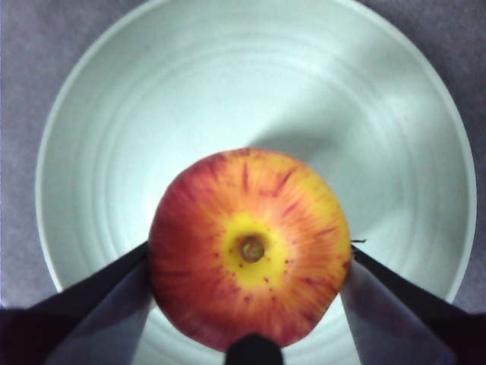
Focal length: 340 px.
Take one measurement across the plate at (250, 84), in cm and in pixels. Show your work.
Actual span ≈ 19.3 cm
Edge pixels: (42, 141), (470, 152)
Span in pixels = √((470 − 42)² + (152 − 141)²) = 428 px
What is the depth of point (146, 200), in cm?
18.2
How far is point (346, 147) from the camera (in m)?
0.169
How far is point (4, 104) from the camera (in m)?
0.188
